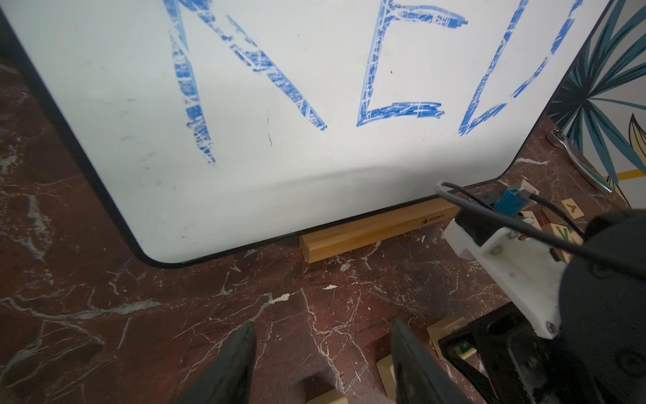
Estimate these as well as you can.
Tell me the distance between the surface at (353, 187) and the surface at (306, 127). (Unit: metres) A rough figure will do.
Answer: 0.07 metres
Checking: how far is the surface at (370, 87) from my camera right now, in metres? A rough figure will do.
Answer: 0.16 metres
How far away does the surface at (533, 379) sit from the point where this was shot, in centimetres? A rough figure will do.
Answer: 13 centimetres
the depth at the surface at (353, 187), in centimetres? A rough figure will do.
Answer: 20 centimetres
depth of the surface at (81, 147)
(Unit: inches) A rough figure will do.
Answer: 4 inches
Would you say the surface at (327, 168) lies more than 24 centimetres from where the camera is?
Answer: no
